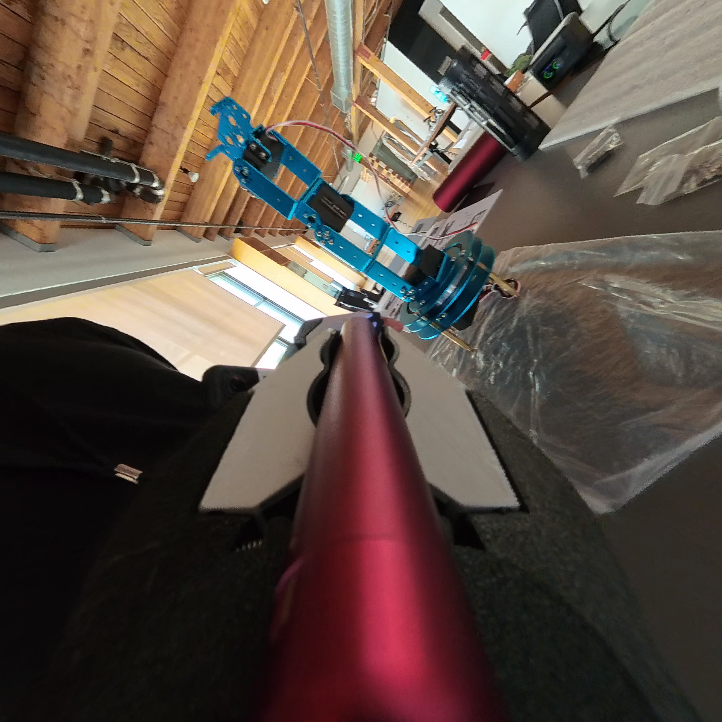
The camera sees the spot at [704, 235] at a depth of 17.7 cm.
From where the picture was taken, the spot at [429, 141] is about 350.4 cm away.
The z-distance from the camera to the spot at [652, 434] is 15.0 cm.
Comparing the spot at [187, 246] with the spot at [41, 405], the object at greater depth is the spot at [187, 246].
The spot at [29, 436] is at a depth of 20.3 cm.
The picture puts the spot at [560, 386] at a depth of 21.0 cm.
